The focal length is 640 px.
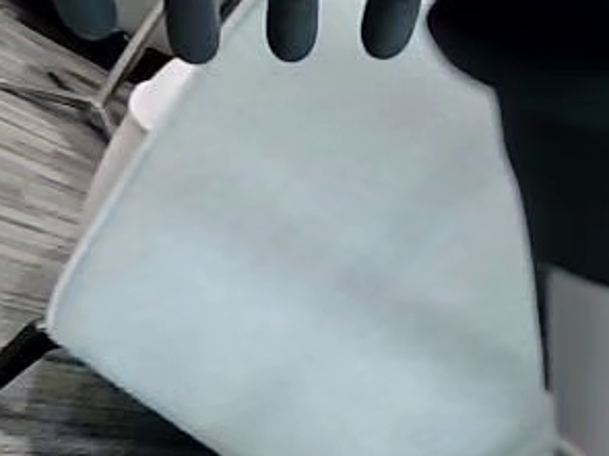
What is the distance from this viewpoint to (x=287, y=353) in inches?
19.29

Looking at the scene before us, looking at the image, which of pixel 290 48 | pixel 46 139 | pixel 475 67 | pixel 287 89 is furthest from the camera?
pixel 46 139

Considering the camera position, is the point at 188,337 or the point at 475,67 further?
the point at 188,337

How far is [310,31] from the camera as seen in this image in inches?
6.74

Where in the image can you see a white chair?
(298, 300)

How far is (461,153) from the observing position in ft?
1.457

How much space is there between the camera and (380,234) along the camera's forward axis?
46.2 centimetres

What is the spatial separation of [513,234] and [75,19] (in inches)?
14.28

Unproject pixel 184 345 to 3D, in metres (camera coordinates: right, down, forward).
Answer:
(-0.096, 0.093, 0.496)

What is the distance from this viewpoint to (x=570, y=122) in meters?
0.065

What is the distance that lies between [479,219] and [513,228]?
23 mm

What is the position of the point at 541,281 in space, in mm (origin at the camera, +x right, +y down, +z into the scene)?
(30, 7, 83)

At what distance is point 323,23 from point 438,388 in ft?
0.910

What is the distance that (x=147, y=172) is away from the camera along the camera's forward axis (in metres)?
0.468

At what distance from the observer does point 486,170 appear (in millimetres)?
445

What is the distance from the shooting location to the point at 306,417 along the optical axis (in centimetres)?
50.3

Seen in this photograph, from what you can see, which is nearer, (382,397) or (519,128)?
(519,128)

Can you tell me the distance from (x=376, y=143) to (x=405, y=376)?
0.585 feet
